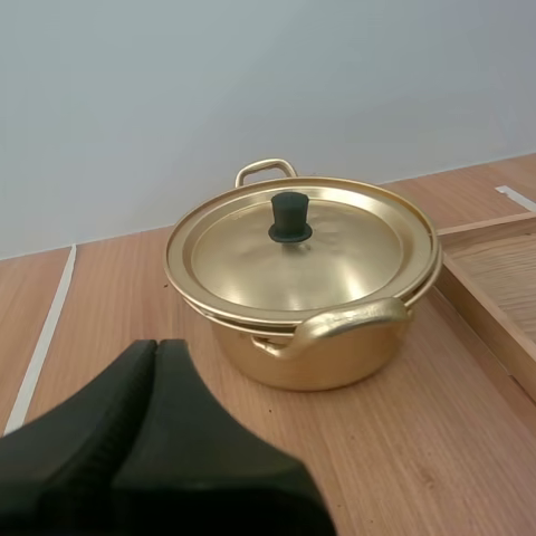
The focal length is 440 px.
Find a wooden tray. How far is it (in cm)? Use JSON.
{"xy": [499, 278], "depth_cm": 31.3}
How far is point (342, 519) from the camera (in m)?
0.21
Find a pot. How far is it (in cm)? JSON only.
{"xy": [306, 270], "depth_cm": 25.1}
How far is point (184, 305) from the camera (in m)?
0.37
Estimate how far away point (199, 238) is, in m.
0.31
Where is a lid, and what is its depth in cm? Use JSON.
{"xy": [276, 251], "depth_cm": 27.0}
